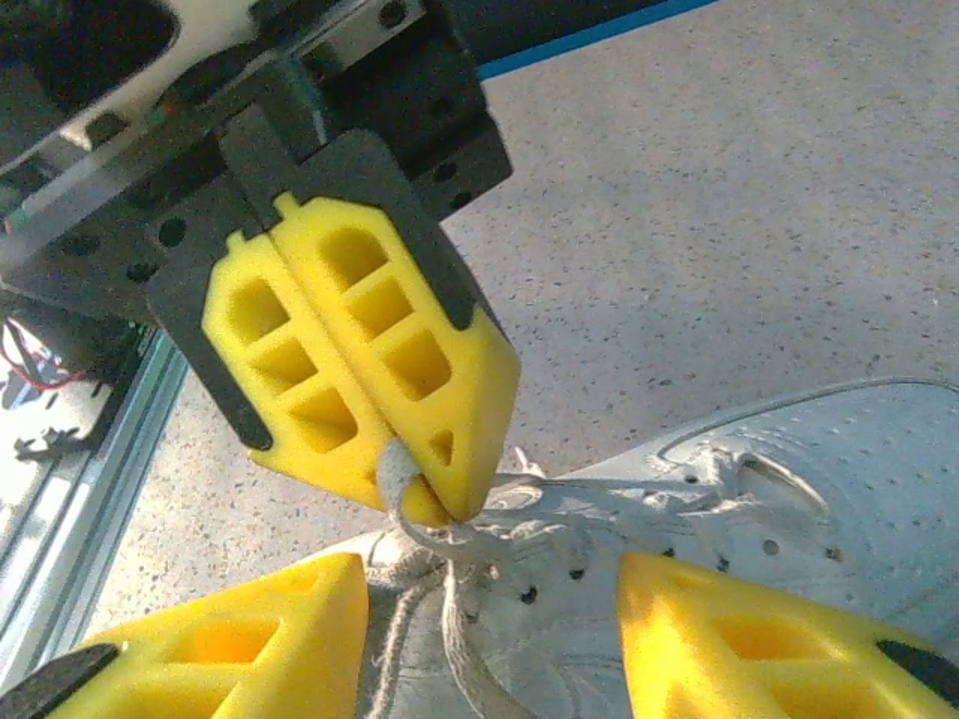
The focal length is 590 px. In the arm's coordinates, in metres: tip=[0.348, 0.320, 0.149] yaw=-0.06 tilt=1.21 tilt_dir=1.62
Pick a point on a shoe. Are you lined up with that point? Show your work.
Shoe: pixel (814, 498)
Going straight down, the gripper lands at: (558, 676)
Offset right in the picture ~ 0.070 m
Offset up in the picture ~ 0.038 m
Picture right, in the arm's axes = (cos(yaw), sin(yaw)) = (cos(-0.06), sin(-0.06)) = (0.998, -0.060)
Picture up, in the arm's axes = (-sin(yaw), cos(yaw)) = (0.060, 0.998)
Move = offset right * picture right + offset up * picture up = 0.070 * (0.998, -0.060) + 0.038 * (0.060, 0.998) = (0.072, 0.034) m
Goal = tip + move = (0.348, 0.320) + (0.072, 0.034) = (0.420, 0.354) m
Distance to move = sqrt(0.072**2 + 0.034**2) = 0.080 m
Lined up (within 0.02 m)? 0.080 >= 0.02, so no
